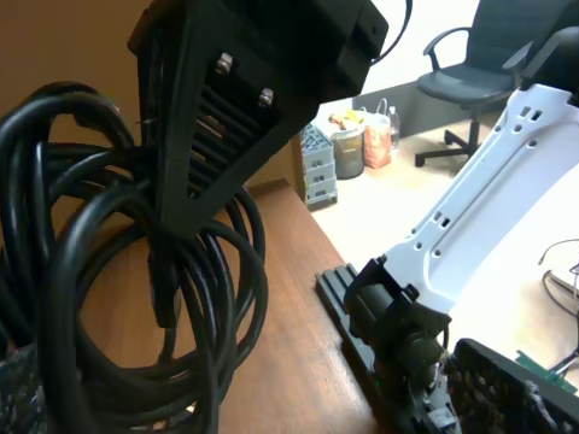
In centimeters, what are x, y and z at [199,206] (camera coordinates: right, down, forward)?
(-3.4, -0.4, 14.5)

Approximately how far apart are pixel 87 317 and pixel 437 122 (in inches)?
108.33

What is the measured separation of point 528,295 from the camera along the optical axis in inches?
61.48

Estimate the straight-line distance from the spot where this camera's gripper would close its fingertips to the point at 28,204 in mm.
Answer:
78

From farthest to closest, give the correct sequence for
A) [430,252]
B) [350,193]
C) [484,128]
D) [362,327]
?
[484,128] > [350,193] > [362,327] > [430,252]

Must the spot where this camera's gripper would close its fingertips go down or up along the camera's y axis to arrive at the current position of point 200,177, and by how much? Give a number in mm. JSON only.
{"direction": "up", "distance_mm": 49}

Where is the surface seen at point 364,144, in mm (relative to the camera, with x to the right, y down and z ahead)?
(480, -469, 2546)

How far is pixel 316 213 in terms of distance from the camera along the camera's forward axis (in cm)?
224.8

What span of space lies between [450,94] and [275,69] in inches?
86.48

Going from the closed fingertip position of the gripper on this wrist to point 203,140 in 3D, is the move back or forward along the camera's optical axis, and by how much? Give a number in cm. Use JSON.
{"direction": "forward", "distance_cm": 5.0}

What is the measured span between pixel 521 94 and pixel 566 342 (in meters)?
1.41

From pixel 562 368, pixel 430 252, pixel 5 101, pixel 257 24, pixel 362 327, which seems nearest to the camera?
pixel 257 24

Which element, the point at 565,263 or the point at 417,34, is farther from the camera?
the point at 417,34

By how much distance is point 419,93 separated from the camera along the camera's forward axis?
2688mm

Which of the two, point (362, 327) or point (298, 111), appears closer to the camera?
point (298, 111)

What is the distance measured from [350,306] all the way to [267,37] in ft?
0.97

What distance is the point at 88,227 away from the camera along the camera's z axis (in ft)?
0.34

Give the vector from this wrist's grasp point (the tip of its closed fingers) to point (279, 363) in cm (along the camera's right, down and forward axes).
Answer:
(-0.8, 15.6, 41.2)

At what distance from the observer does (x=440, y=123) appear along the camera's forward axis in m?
2.86

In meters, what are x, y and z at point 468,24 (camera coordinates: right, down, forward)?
(1.074, -1.157, 2.395)

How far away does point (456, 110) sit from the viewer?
9.291 feet

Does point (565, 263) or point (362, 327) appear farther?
point (565, 263)

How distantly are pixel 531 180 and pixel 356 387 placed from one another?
29.8cm

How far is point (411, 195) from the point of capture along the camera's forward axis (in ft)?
7.42

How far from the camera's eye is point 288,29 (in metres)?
0.14

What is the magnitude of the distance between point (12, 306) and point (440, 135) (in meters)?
3.01

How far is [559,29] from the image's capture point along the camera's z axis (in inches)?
12.25
